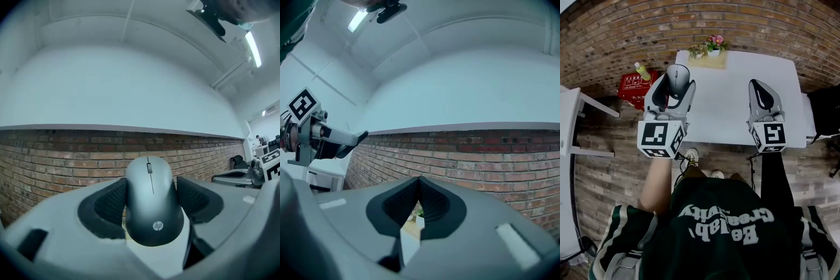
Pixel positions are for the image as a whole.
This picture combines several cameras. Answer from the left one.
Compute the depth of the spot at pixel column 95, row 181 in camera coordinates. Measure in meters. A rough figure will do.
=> 0.49 meters
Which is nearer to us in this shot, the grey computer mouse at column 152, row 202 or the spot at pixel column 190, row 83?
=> the grey computer mouse at column 152, row 202
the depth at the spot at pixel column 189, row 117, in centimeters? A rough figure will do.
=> 72 centimeters
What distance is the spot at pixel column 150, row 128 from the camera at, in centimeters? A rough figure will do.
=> 57 centimeters
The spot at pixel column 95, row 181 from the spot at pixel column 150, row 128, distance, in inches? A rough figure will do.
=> 21 inches
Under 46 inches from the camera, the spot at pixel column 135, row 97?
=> yes
